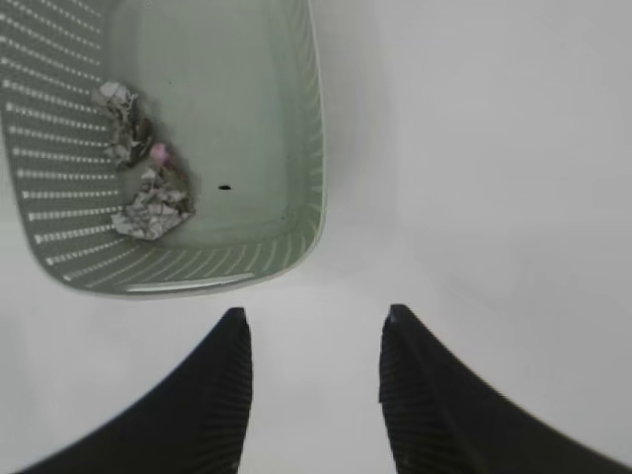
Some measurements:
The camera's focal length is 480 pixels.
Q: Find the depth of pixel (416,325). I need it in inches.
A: 4.1 in.
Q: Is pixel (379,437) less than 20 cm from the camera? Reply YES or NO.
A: NO.
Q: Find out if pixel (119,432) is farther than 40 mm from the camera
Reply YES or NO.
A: YES.
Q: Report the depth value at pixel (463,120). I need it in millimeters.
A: 316 mm.
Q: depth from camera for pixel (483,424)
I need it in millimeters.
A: 70 mm.
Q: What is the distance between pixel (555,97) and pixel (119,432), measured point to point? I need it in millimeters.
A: 320 mm.
